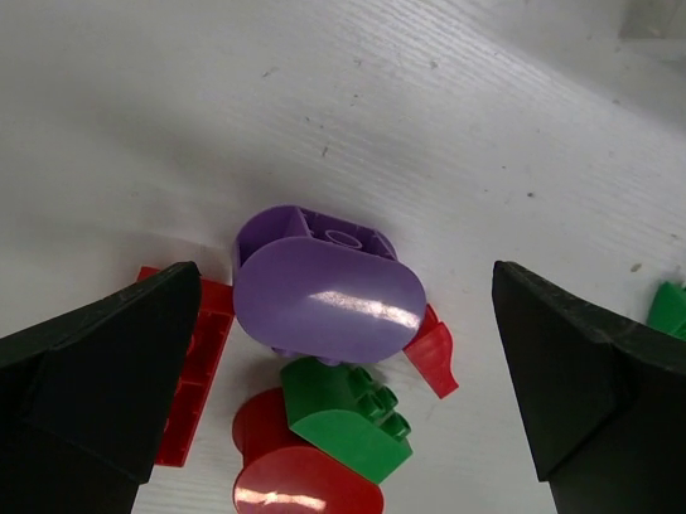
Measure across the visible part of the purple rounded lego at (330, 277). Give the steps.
True span ≈ 4.9 cm
Edges: (308, 354), (346, 222)
Span in pixels = √((346 - 308)² + (354 - 222)²) = 137 px
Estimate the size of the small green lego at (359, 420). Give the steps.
True span ≈ 5.7 cm
Edges: (281, 370), (410, 453)
Span in pixels = √((410 - 281)² + (453 - 370)²) = 153 px
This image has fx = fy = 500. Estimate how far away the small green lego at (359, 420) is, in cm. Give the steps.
Distance from the camera = focal length · true span / span in pixels = 500 · 5.7 / 153 = 18.6 cm
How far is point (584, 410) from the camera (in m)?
0.090
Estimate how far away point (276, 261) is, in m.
0.144
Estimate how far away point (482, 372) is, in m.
0.221
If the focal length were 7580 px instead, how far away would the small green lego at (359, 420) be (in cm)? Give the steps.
Distance from the camera = focal length · true span / span in pixels = 7580 · 5.7 / 153 = 282.4 cm
